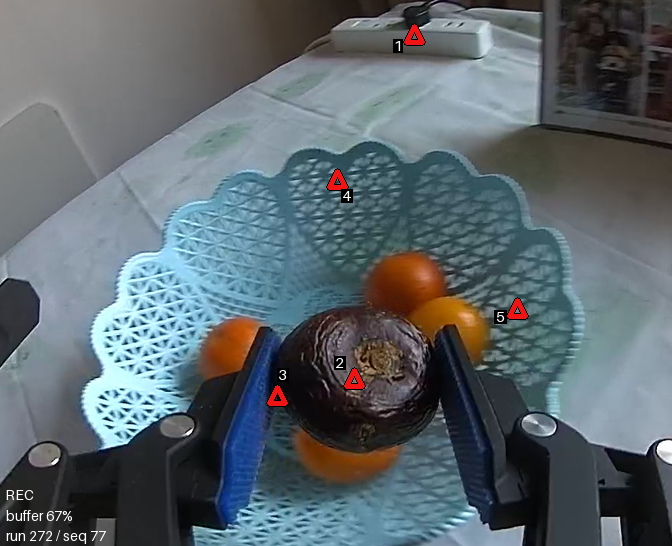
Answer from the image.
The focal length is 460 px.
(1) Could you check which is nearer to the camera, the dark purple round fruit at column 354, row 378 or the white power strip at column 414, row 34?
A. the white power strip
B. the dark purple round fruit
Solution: B.
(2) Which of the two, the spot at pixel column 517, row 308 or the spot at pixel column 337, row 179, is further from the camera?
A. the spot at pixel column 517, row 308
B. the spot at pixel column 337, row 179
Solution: B.
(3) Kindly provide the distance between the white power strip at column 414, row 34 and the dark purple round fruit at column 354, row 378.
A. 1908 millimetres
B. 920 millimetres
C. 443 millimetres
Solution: C.
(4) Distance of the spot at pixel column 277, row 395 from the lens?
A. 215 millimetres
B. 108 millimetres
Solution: B.
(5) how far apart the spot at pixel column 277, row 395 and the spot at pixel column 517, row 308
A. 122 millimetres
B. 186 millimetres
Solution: A.
